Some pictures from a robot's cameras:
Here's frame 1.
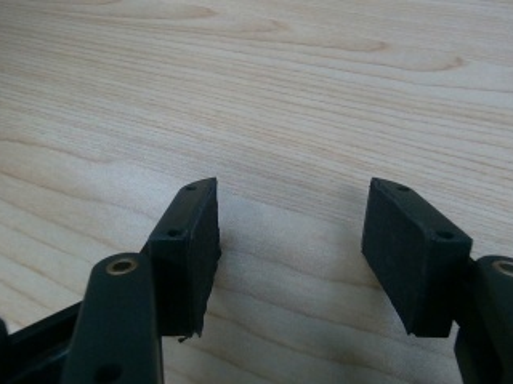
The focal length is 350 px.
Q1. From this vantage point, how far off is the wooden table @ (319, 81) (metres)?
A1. Approximately 0.147 metres.

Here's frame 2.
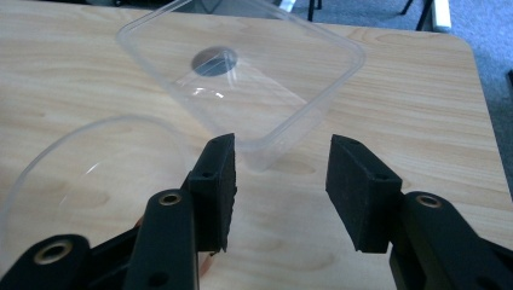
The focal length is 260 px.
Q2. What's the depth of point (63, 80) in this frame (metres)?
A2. Approximately 0.283 metres.

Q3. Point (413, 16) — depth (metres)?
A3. Approximately 1.283 metres.

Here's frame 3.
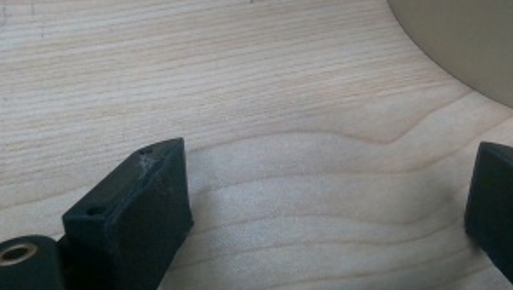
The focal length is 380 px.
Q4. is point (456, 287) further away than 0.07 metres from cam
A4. Yes.

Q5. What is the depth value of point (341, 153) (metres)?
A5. Approximately 0.141 metres.

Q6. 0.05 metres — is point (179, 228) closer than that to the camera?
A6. No.

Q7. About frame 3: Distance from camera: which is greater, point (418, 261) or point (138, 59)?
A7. Point (138, 59).

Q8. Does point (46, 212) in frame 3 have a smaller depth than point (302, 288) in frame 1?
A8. No.

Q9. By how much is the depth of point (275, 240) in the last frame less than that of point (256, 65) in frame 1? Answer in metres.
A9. 0.024 metres.

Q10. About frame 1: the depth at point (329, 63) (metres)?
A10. Approximately 0.152 metres.

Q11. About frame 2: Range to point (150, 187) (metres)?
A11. Approximately 0.201 metres.

